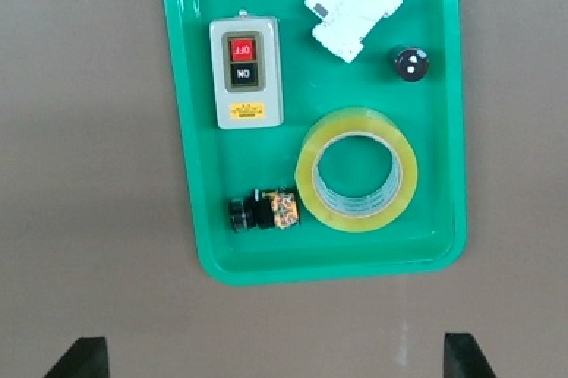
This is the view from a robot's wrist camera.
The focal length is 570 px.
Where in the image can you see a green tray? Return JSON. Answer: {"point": [267, 169]}
